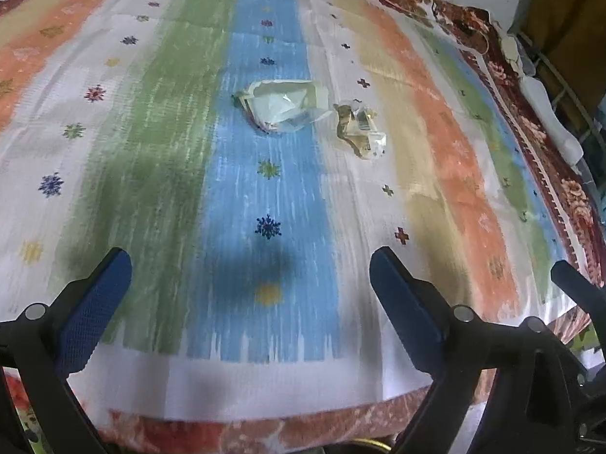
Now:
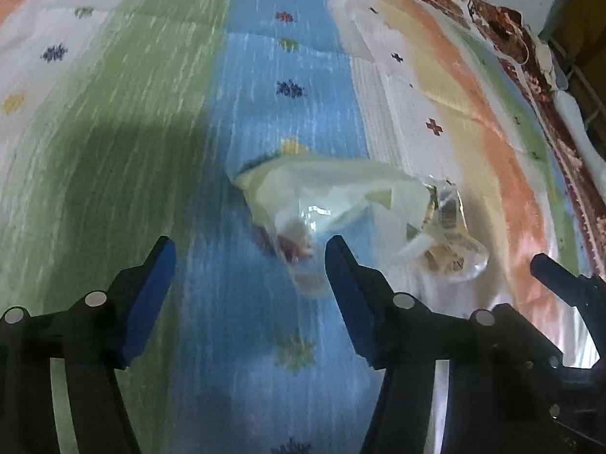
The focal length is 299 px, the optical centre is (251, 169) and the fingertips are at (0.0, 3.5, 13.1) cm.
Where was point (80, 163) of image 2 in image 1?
[160, 87]
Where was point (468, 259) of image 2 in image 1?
[372, 140]
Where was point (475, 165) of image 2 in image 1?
[399, 108]
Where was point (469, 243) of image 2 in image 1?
[375, 133]
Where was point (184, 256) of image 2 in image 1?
[213, 123]
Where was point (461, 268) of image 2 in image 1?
[370, 147]
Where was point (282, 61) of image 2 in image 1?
[263, 48]
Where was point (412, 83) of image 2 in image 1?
[353, 60]
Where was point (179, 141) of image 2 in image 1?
[209, 81]
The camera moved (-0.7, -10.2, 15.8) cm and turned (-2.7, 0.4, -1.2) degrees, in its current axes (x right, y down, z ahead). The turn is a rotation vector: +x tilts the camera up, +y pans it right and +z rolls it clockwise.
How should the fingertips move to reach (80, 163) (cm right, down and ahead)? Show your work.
Same point in image 1: (160, 87)
Lens distortion: too large to triangulate
Depth ~ 14.4 cm
Right of the camera ~ -9.3 cm
Down from the camera ~ -0.3 cm
From the fingertips = (right, down, depth) - fingertips = (-9.3, -0.3, 14.4) - (0.0, 3.5, 13.1) = (-9.3, -3.8, 1.3) cm
Would the fingertips close on that exact spot? no
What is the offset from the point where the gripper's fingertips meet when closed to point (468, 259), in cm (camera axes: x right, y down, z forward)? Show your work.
Same point in image 1: (372, 140)
Lens distortion: too large to triangulate
Depth ~ 15.1 cm
Right of the camera ~ 14.3 cm
Down from the camera ~ 5.9 cm
From the fingertips = (right, down, depth) - fingertips = (14.3, 5.9, 15.1) - (0.0, 3.5, 13.1) = (14.3, 2.4, 2.0) cm
Would the fingertips close on that exact spot? no
